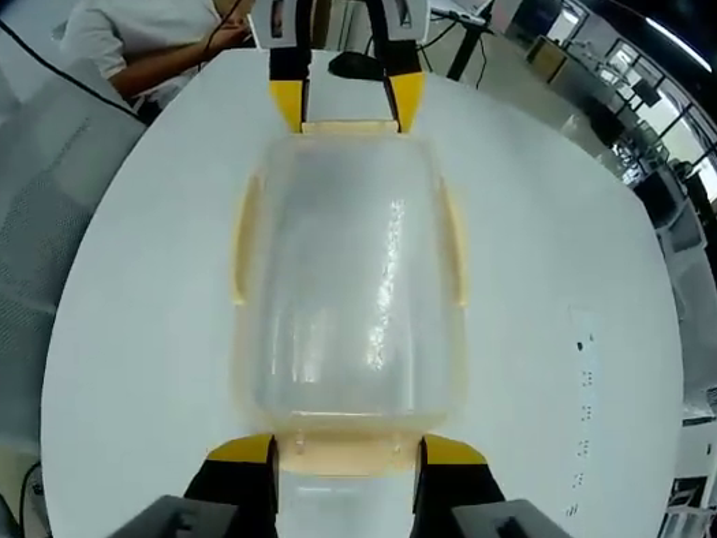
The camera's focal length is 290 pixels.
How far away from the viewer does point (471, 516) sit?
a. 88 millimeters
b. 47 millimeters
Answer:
b.
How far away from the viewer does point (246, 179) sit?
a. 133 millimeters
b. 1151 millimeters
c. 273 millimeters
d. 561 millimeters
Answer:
c.
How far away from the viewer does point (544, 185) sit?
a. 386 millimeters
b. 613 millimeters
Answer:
a.
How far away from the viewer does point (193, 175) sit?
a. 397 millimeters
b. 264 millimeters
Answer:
b.
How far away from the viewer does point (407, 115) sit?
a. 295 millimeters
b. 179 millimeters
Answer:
b.
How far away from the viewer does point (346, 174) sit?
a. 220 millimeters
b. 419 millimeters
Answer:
a.
